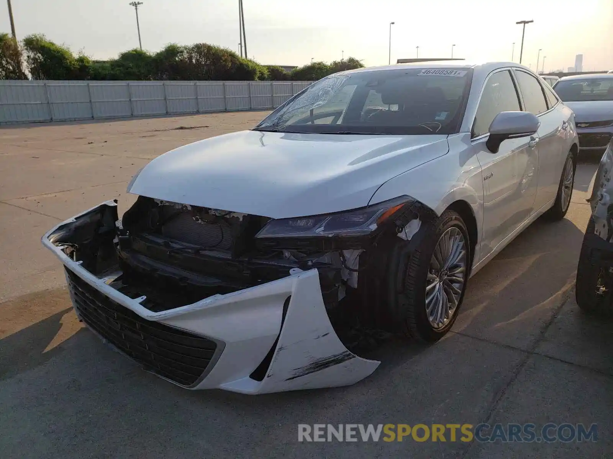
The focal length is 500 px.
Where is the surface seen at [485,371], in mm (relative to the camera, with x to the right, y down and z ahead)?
(968, 769, 2732)

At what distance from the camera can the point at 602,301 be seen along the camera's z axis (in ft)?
10.5

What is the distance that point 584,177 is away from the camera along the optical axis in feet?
25.5

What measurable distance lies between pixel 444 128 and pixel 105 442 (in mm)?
2560

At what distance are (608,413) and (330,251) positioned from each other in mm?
1520

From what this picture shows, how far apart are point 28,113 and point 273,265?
26.0 m

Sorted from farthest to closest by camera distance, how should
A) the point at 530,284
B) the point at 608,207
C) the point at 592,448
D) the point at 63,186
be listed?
the point at 63,186 > the point at 530,284 > the point at 608,207 > the point at 592,448

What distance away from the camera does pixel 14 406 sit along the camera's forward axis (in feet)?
8.45

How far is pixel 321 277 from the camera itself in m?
2.26

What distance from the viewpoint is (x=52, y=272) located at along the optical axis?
432cm

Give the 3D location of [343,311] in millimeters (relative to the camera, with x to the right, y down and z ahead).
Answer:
(182, 412, 2516)

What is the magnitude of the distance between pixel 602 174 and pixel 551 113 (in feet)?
6.04

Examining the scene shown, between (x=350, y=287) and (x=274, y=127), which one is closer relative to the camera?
(x=350, y=287)

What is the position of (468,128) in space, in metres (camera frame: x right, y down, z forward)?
(1.02, -0.64, 3.18)

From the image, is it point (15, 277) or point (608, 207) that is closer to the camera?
point (608, 207)

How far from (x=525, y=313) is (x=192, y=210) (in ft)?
7.52

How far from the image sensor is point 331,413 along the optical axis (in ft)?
8.00

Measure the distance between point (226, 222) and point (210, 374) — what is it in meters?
0.75

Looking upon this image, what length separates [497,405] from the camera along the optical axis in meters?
2.45

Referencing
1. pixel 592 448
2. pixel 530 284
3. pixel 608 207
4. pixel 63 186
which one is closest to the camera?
pixel 592 448

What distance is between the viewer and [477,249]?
10.6 ft

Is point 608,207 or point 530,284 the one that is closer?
point 608,207

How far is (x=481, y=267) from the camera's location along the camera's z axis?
11.2 ft
